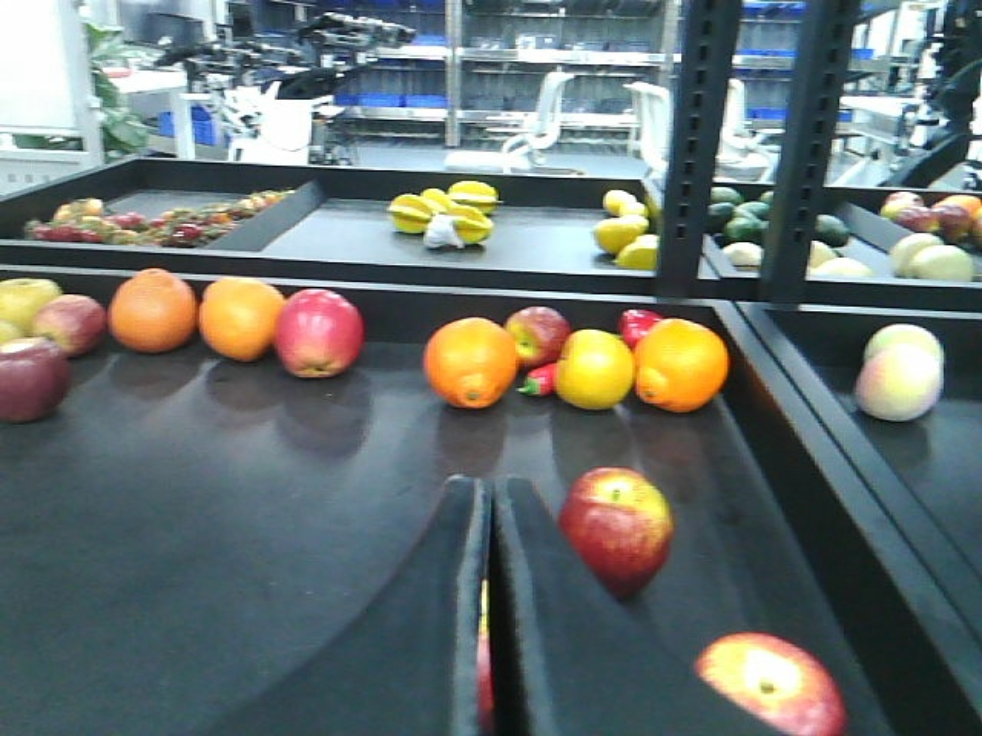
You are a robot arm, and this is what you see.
**Question:** Is the deep-red apple near (616, 517) left or right of the robot hand?
(A) right
(B) left
**Answer:** (A) right

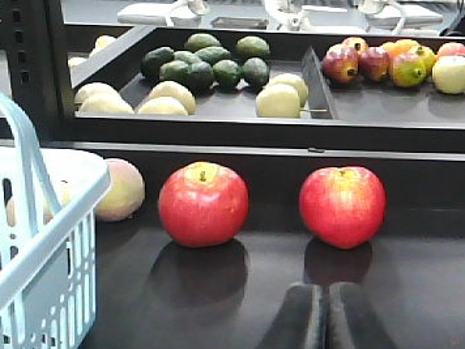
**Question:** Is the basket near (0, 289) left or right of the robot hand?
(A) right
(B) left
**Answer:** (B) left

